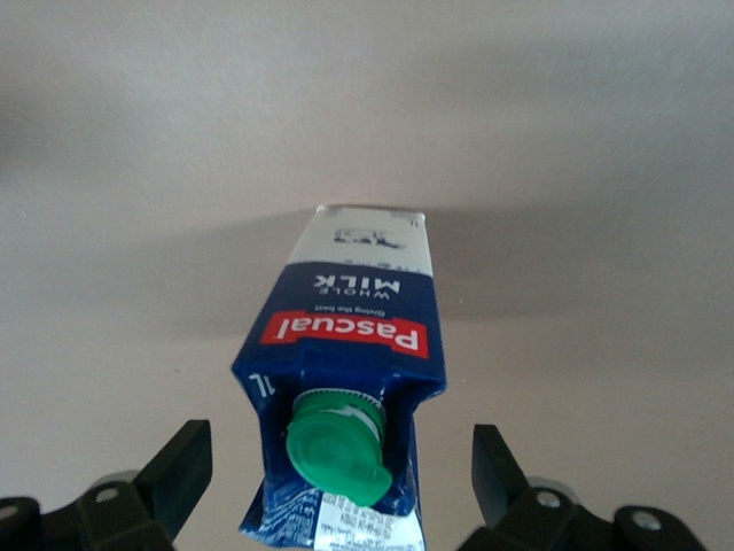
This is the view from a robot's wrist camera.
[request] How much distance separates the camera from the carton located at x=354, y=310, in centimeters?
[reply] 16.0cm.
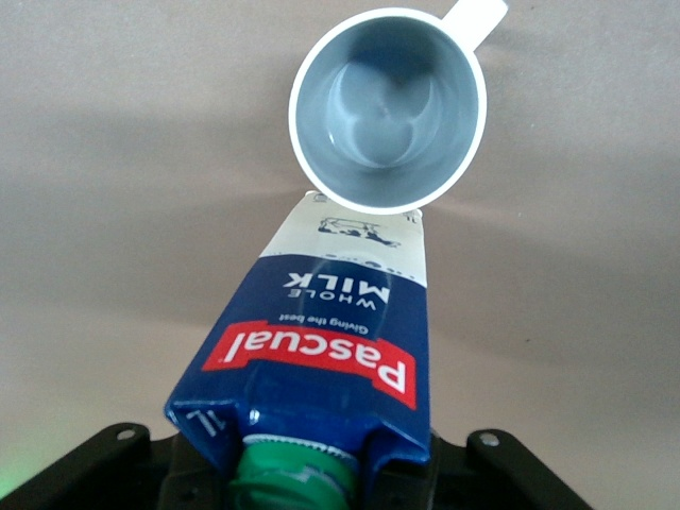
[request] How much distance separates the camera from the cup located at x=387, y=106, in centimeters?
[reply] 24.6cm.
